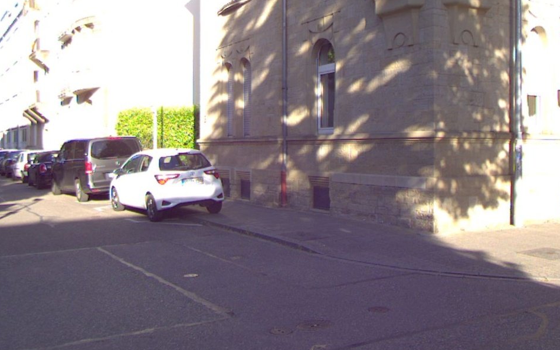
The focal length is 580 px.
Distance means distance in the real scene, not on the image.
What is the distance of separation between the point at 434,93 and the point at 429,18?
1.28 metres

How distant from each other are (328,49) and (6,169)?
23696mm

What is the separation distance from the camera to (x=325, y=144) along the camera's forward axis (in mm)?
12863

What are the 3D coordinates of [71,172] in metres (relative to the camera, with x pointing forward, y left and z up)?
(17.54, 6.37, 0.07)

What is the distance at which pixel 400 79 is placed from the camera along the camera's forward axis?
35.6 ft

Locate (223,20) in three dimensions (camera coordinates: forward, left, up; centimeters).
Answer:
(1636, 163, 425)

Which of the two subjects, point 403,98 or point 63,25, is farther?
point 63,25

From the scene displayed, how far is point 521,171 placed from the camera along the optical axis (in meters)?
11.7

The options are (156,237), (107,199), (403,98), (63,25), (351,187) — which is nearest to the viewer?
(156,237)

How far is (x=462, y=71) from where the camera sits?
35.3 ft

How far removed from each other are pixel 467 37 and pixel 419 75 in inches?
48.5

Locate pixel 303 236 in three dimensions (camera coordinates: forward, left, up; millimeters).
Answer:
(9693, -366, -973)

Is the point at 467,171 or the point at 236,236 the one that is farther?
the point at 467,171

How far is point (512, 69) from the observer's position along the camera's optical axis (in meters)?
11.0

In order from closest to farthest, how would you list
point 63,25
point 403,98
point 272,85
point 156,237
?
point 156,237
point 403,98
point 272,85
point 63,25

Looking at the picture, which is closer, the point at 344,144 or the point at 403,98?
the point at 403,98

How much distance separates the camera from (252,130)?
15141 mm

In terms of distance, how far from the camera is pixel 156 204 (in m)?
12.4

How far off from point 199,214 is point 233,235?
94.9 inches

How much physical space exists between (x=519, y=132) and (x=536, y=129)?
490mm

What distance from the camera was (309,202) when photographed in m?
13.5

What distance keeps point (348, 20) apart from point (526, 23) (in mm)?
3551

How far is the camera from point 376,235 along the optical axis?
32.1 ft
